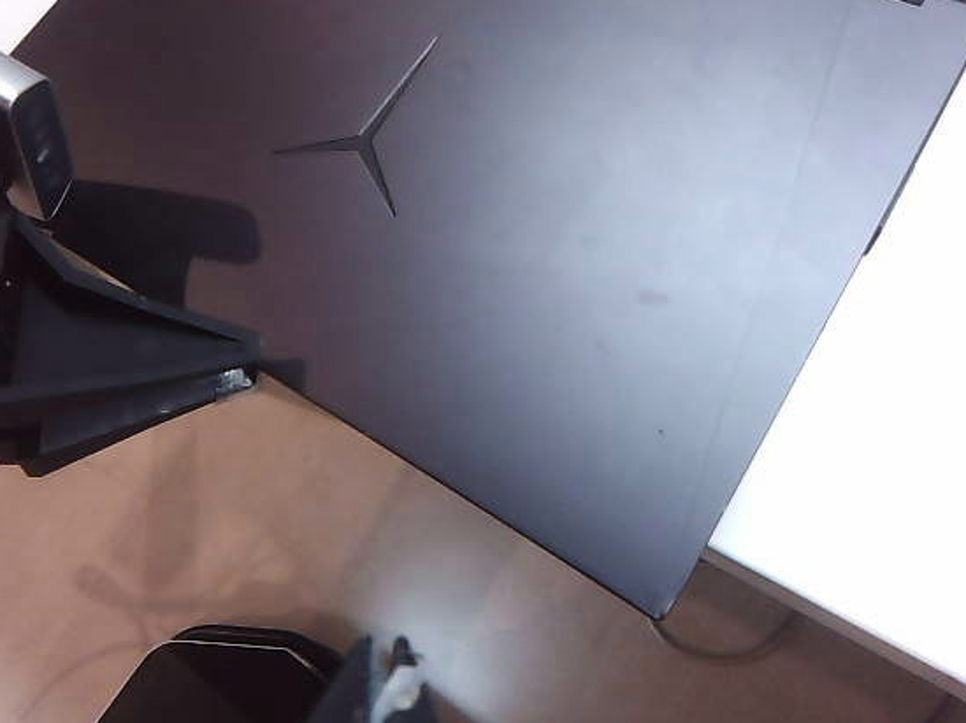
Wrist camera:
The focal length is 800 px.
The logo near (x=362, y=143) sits 24.9 cm from the gripper's fingertips.
